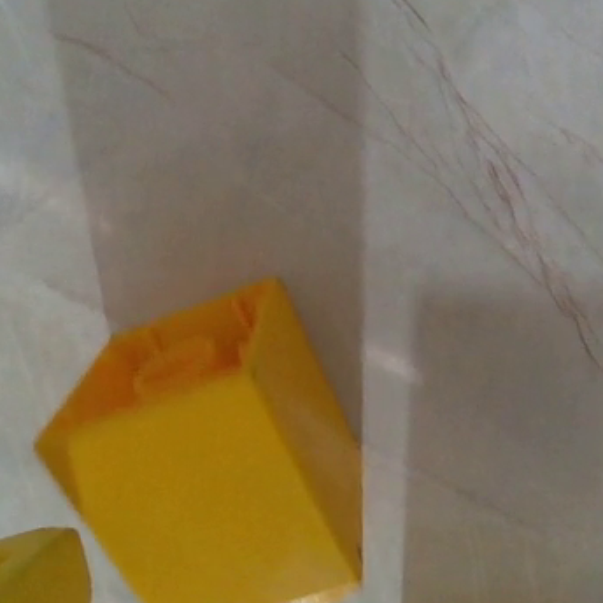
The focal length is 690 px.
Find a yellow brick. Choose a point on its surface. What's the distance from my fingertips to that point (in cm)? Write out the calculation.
Where the fingertips would meet: at (349, 561), depth ≈ 9.3 cm
Yellow brick: at (200, 447), depth ≈ 8.7 cm
Forward = object depth − fingertip depth = 8.7 − 9.3 = -0.6 cm
Right of the fingertips ≈ -1.9 cm
Down from the fingertips ≈ -1.7 cm
Straight-line distance = √(forward² + right² + down²) = √((-0.6)² + (-1.9)² + (-1.7)²) = 2.6 cm
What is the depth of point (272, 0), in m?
0.095
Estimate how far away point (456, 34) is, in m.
0.096
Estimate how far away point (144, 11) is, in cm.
9.6
